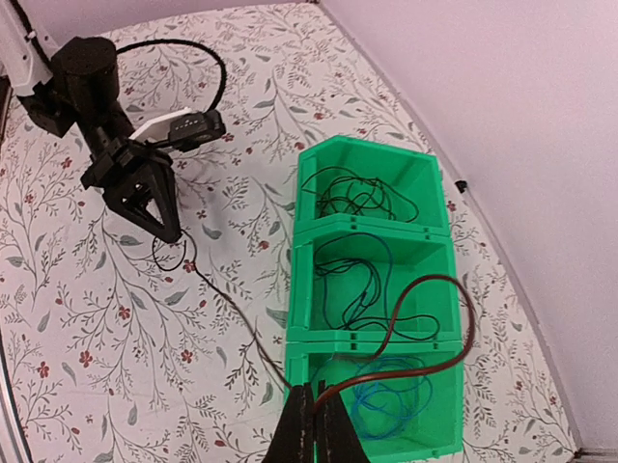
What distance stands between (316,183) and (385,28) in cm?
40.1

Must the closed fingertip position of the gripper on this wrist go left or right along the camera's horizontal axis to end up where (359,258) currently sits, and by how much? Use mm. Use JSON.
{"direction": "right", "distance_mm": 60}

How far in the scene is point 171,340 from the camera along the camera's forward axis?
32.6 cm

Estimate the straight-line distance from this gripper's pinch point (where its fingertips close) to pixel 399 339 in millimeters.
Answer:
229

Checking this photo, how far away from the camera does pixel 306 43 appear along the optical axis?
1.958 feet

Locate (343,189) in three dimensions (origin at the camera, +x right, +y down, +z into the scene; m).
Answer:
(0.045, -0.055, 0.450)

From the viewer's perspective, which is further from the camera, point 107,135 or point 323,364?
point 323,364

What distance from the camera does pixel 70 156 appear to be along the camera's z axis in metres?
0.388

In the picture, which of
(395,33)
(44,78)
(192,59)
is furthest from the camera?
(395,33)

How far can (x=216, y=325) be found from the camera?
1.130 feet

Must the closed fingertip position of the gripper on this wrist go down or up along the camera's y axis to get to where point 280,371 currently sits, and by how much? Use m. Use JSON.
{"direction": "down", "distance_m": 0.104}

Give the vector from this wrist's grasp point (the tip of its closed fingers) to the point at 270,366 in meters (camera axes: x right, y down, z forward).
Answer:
(-0.045, 0.097, 0.244)

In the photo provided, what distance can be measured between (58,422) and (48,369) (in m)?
0.063

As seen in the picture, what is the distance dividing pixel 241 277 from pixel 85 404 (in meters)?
0.242

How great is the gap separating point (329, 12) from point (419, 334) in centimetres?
76.6

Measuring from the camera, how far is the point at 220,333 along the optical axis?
34.2 centimetres

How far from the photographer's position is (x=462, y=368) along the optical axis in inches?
11.67

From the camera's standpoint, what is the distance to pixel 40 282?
31.0cm

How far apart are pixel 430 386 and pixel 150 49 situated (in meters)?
0.708

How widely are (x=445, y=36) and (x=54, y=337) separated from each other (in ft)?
2.330

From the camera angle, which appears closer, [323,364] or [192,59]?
[323,364]

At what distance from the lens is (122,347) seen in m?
0.308

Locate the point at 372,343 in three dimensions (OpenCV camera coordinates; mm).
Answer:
(58, 107, 291)

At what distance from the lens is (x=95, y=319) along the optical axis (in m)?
0.312

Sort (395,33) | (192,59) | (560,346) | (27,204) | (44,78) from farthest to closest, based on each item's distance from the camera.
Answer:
(395,33) → (192,59) → (560,346) → (27,204) → (44,78)

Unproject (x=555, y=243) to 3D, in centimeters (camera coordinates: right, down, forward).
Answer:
(36.4, 2.1, 39.5)

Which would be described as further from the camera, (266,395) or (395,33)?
(395,33)
